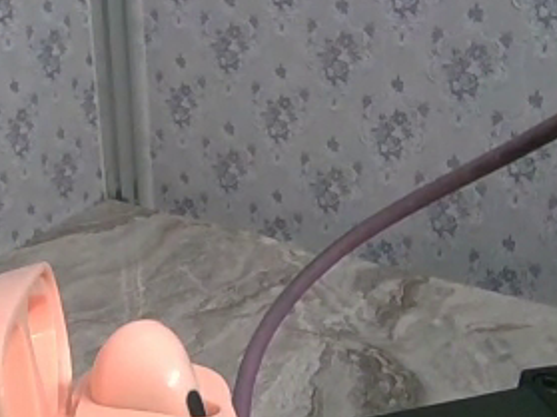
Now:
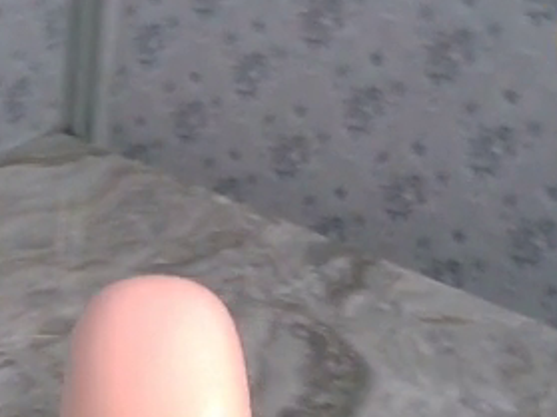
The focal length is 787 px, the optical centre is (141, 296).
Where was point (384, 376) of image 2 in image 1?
[439, 389]
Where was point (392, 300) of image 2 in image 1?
[444, 315]
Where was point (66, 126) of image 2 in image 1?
[115, 192]
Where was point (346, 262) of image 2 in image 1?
[395, 284]
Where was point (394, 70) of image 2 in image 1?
[416, 93]
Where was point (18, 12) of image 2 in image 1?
[56, 95]
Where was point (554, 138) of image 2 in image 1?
out of view
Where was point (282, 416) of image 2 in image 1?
out of view
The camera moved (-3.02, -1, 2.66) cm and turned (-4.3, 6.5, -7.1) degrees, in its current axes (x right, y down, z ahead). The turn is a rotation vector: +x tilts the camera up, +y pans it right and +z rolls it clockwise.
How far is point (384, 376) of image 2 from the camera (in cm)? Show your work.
Same point in image 1: (439, 389)
Lens distortion: small
Without the rotation = (439, 389) rotated by (4.3, -6.5, 7.1) degrees = (330, 357)
Shift in x = 330 − 384 = -54 px
Pixels from centre = 330 − 141 = 189 px
Depth = (focal length × move right − pixels from centre × move ahead) ÷ shift = (787 × (-3.02) − 189 × 2.66) ÷ (-54) = (-2376.74 − 502.74) ÷ (-54) = -2879.48 ÷ (-54) = 53.3 cm
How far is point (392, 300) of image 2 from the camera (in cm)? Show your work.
Same point in image 1: (444, 315)
Lens distortion: small
Without the rotation = (444, 315) rotated by (4.3, -6.5, 7.1) degrees = (345, 287)
Shift in x = 345 − 392 = -47 px
Pixels from centre = 345 − 141 = 204 px
Depth = (focal length × move right − pixels from centre × move ahead) ÷ shift = (787 × (-3.02) − 204 × 2.66) ÷ (-47) = (-2376.74 − 542.64) ÷ (-47) = -2919.38 ÷ (-47) = 62.1 cm
